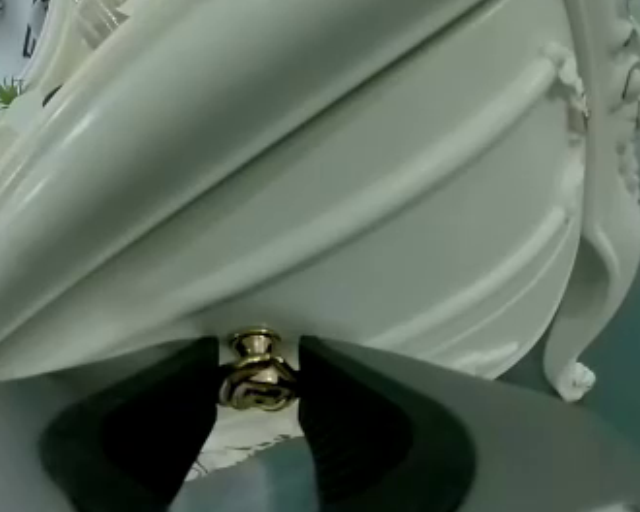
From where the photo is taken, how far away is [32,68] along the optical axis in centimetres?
23.6

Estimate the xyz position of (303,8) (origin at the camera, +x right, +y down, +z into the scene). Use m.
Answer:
(-0.001, -0.037, 0.034)

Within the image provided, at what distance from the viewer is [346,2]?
3.6 cm

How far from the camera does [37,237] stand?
0.148 ft

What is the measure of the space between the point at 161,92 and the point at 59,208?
32 millimetres

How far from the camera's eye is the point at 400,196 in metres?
0.079

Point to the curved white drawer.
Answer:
(414, 204)

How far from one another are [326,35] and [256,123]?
0.063ft

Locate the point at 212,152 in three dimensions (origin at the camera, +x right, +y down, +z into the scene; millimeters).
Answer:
(-19, -19, 48)

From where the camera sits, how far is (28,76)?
9.33 inches

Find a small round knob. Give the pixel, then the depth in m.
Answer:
(258, 379), 0.104 m

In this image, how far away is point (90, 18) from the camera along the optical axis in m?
0.202

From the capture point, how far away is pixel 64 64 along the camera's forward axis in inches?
10.03

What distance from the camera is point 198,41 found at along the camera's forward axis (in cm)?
3.3

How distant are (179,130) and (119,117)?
0.034 feet
